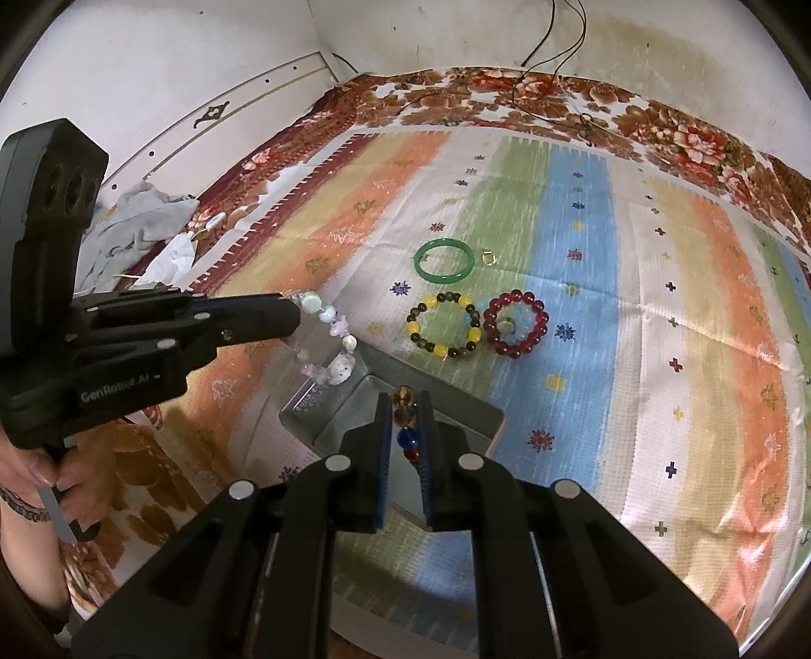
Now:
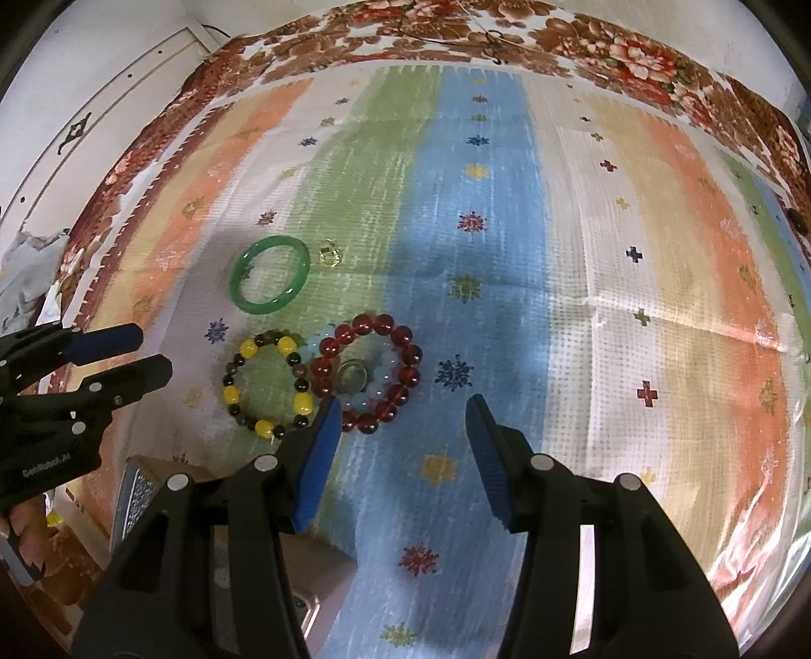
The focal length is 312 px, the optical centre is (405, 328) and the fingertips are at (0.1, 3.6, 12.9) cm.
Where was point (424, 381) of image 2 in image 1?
[548, 334]
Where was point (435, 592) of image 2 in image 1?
[550, 466]
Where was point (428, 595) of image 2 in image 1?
[545, 468]
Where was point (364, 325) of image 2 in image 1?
[518, 295]
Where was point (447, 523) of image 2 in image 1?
[560, 416]
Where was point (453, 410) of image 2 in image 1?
[564, 352]
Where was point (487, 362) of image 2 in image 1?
[583, 329]
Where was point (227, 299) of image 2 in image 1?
[409, 270]
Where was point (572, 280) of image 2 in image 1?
[631, 294]
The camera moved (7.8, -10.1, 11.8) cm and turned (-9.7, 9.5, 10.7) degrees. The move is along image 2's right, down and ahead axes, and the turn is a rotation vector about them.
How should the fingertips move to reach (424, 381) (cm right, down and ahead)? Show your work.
Match in image 1: (548, 334)
Lens distortion: small
Without the rotation = (548, 334) rotated by (9.7, -9.5, -10.7) degrees = (485, 261)
Shift in y = 261 - 381 = -120 px
Pixels from centre = 261 - 328 = -67 px
Depth = (focal length * move down - pixels from centre * move ahead) / shift = (312 * (-10.1) - (-67) * 11.8) / (-120) = (-3151.2 - (-790.6)) / (-120) = -2360.6 / (-120) = 19.7 cm
Right of the camera = (x - centre x) * depth / focal length = (424 - 405) * 19.7 / 312 = 1.2 cm
Down from the camera = (y - centre y) * depth / focal length = (381 - 328) * 19.7 / 312 = 3.3 cm
Offset = (right, down, depth) - fingertips = (1.2, 3.3, 19.7) - (0.1, 3.6, 12.9) = (1.1, -0.3, 6.8) cm
Between the fingers? no
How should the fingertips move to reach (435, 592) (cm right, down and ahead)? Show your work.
Match in image 1: (550, 466)
Lens distortion: too large to triangulate
Estimated depth ~ 13.2 cm
Right of the camera ~ 1.8 cm
Down from the camera ~ 15.4 cm
Offset = (right, down, depth) - fingertips = (1.8, 15.4, 13.2) - (0.1, 3.6, 12.9) = (1.7, 11.8, 0.3) cm
Between the fingers? no
